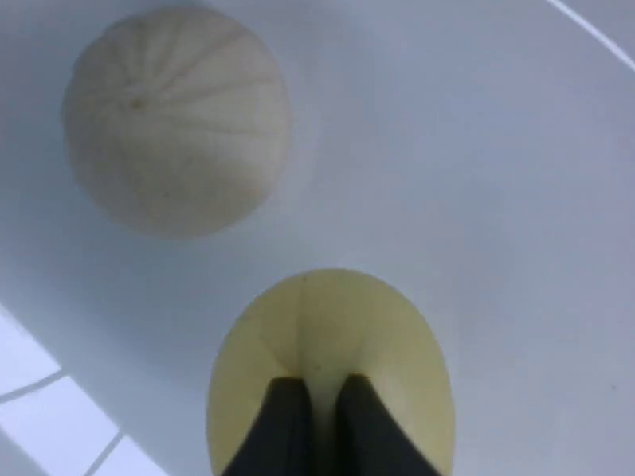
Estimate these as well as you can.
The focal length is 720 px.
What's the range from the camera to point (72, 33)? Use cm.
20.4 cm.

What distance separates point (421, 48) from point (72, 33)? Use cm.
9.8 cm.

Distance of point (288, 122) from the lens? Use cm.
18.8 cm.

